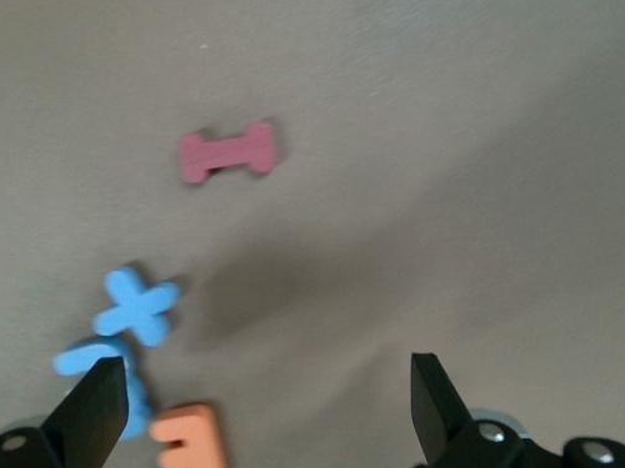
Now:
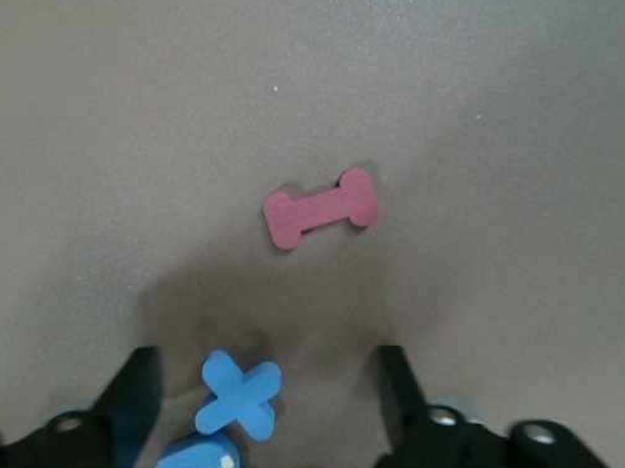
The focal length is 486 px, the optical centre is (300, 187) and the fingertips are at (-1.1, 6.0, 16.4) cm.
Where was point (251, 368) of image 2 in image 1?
[153, 284]
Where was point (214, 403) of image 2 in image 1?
[114, 310]
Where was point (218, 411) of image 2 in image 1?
[117, 317]
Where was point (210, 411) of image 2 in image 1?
[110, 316]
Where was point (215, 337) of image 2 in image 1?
[124, 253]
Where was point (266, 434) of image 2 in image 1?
[158, 342]
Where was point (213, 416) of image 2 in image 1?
[112, 321]
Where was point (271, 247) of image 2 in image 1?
[181, 180]
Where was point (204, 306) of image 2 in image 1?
[117, 224]
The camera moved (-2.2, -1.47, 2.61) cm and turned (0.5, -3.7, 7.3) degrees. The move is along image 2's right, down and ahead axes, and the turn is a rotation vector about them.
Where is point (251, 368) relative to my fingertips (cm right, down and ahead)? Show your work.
In image 1: (153, 284)
Lens distortion: small
Corrected for the turn = (153, 284) rotated by (-0.5, 3.7, -7.3) degrees = (200, 302)
Shift in y = 302 - 368 = -66 px
Pixels from centre = 302 - 187 = 115 px
Depth = (focal length × move down - pixels from centre × move ahead) / shift = (486 × (-1.47) - 115 × 2.61) / (-66) = (-714.42 - 300.15) / (-66) = -1014.57 / (-66) = 15.4 cm
Right of the camera = (x - centre x) × depth / focal length = (251 - 300) × 15.4 / 486 = -1.6 cm
Down from the camera = (y - centre y) × depth / focal length = (368 - 187) × 15.4 / 486 = 5.7 cm
From the fingertips = (right, down, depth) - fingertips = (-1.6, 5.7, 15.4) - (-1.1, 6.0, 16.4) = (-0.5, -0.3, -1.0) cm
Would closing now pinch that exact spot? yes
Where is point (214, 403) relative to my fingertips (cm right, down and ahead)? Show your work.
In image 1: (114, 310)
Lens distortion: small
Corrected for the turn = (114, 310) rotated by (-0.5, 3.7, -7.3) degrees = (166, 332)
Shift in y = 332 - 403 = -71 px
Pixels from centre = 332 - 187 = 145 px
Depth = (focal length × move down - pixels from centre × move ahead) / shift = (486 × (-1.47) - 145 × 2.61) / (-71) = (-714.42 - 378.45) / (-71) = -1092.87 / (-71) = 15.4 cm
Right of the camera = (x - centre x) × depth / focal length = (214 - 300) × 15.4 / 486 = -2.7 cm
Down from the camera = (y - centre y) × depth / focal length = (403 - 187) × 15.4 / 486 = 6.8 cm
From the fingertips = (right, down, depth) - fingertips = (-2.7, 6.8, 15.4) - (-1.1, 6.0, 16.4) = (-1.6, 0.8, -1.0) cm
Would closing now pinch that exact spot? yes
